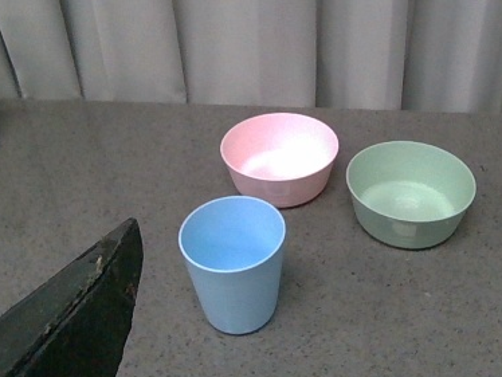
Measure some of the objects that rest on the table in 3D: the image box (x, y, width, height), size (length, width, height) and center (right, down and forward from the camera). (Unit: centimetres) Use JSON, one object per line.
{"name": "blue cup", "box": [179, 196, 107, 138], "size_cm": [7.6, 7.4, 8.3], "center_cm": [-1.1, 6.2, 42.2]}

